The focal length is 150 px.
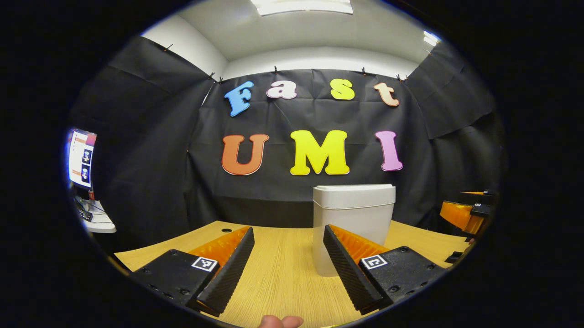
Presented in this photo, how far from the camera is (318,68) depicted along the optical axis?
3.237ft

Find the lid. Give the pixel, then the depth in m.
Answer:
(354,195), 0.264 m

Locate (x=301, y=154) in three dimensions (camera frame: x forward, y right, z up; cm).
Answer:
(81.6, 6.3, 8.0)

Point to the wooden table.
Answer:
(282, 278)

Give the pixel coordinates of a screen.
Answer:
[81, 159]

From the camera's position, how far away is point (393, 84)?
78.8 centimetres

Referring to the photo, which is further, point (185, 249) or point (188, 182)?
point (188, 182)

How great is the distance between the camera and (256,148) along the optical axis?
0.832 metres

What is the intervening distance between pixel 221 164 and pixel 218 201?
0.822 ft

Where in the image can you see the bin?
(353, 228)

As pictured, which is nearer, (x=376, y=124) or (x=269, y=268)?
(x=269, y=268)

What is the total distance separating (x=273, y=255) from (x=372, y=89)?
51.56 inches

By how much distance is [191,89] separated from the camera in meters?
0.737

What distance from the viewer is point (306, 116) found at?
0.845m

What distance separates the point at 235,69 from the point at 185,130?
104.0 centimetres

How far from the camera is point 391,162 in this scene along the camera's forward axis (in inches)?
29.53

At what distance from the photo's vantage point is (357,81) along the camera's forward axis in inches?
34.47

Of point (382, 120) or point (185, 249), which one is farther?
point (382, 120)

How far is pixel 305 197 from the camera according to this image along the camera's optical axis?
76.7 cm

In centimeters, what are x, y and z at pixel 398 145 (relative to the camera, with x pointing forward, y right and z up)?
(75.3, 71.5, 16.1)

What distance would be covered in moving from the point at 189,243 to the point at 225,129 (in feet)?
2.544
